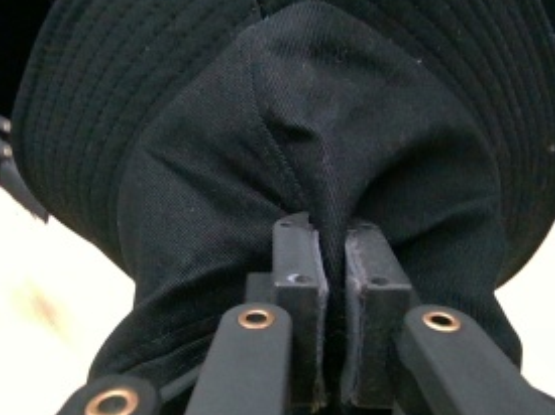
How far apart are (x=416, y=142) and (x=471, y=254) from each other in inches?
1.13

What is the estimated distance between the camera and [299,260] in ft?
0.257

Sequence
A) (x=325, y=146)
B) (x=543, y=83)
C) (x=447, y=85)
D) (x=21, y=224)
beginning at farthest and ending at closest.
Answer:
(x=21, y=224)
(x=543, y=83)
(x=447, y=85)
(x=325, y=146)

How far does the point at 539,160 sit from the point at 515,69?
0.134ft

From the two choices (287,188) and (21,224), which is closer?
(287,188)

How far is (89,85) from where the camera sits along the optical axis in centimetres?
13.9

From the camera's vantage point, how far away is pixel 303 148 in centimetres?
9.2

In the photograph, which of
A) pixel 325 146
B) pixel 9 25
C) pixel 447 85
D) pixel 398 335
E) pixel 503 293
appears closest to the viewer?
pixel 398 335

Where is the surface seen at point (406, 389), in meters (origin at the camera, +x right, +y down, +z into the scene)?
(0.020, 0.028, 0.066)

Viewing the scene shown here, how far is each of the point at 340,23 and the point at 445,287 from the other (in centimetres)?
6.3

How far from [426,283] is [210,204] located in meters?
0.051

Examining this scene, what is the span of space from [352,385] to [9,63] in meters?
1.278

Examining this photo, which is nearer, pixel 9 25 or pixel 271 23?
pixel 271 23

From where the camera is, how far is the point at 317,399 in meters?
0.079

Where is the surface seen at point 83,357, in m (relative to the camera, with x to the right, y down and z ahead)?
(-0.148, 0.115, 0.331)

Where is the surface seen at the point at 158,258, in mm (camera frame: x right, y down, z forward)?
(-27, 12, 100)

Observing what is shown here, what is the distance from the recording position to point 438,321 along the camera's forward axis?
0.068 metres

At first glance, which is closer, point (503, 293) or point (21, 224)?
point (503, 293)

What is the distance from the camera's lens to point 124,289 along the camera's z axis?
401 mm

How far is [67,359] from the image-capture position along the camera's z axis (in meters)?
0.331

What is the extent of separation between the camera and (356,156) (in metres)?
0.091

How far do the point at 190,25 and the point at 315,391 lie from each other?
0.304 ft

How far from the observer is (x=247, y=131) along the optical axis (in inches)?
3.77
